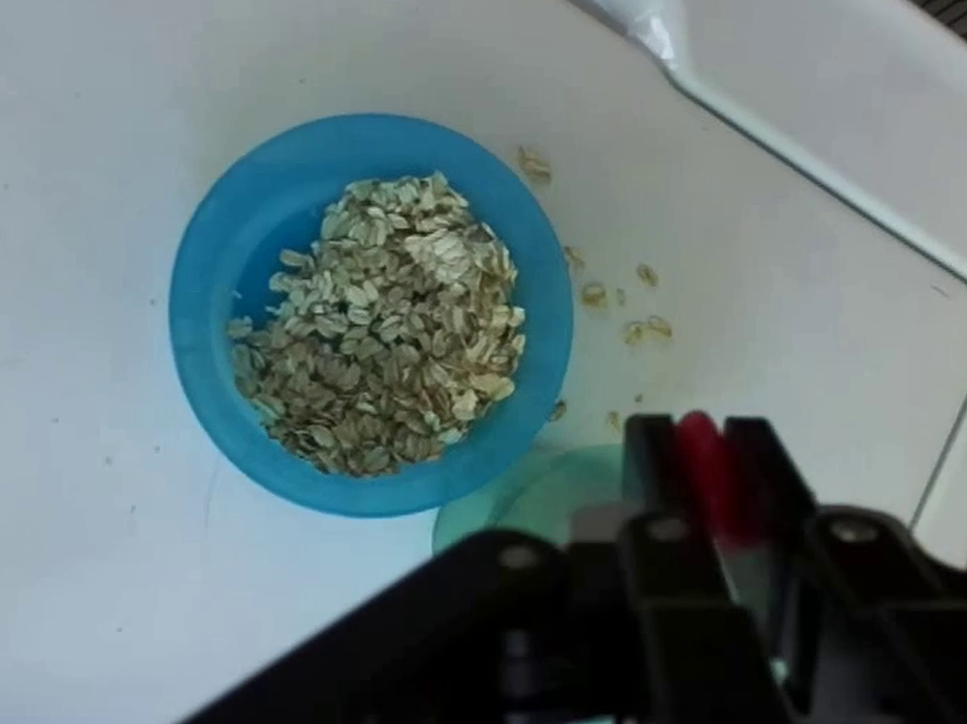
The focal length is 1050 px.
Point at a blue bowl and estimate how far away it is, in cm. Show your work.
Pixel: (258, 213)
Opposite edges: (322, 120), (419, 509)
Size in the image = sqrt((419 - 322)^2 + (509 - 120)^2) = 401 px
True size ≈ 12.4 cm
Distance = focal length * true size / size in the image = 1050 * 12.4 / 401 = 32.5 cm
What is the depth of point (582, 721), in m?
0.127
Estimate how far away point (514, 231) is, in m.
0.334
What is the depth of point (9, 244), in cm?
32.2
